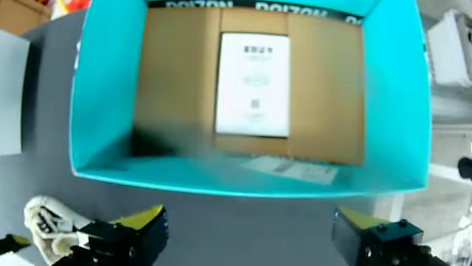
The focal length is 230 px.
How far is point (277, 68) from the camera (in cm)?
34.7
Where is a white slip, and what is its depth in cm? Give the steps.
Location: (253, 83)
Edge pixels: (216, 82), (288, 86)
Size in pixels = √((288 - 216)² + (86 - 82)²) = 72 px
True size ≈ 11.2 cm
Distance = focal length × true size / size in pixels = 230 × 11.2 / 72 = 35.8 cm
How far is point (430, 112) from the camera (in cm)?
19.5
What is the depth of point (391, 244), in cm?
6.5
